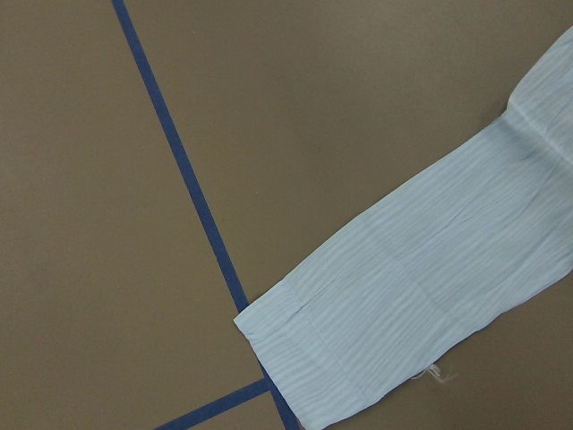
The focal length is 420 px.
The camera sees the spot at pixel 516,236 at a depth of 33.4 cm.
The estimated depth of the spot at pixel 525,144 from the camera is 34.9 cm.
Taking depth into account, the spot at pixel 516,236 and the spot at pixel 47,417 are 38.2 cm apart.
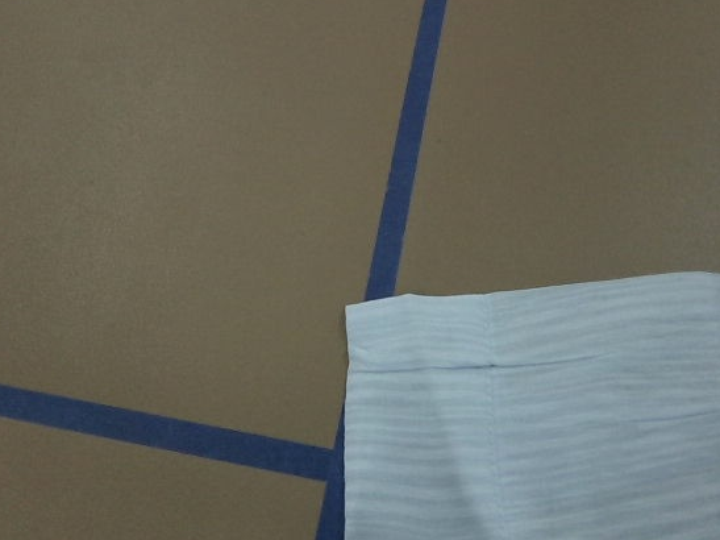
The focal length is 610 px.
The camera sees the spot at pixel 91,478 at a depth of 18.9 cm.
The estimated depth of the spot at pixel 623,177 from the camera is 23.1 cm.
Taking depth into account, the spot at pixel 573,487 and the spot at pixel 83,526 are 14.8 cm apart.
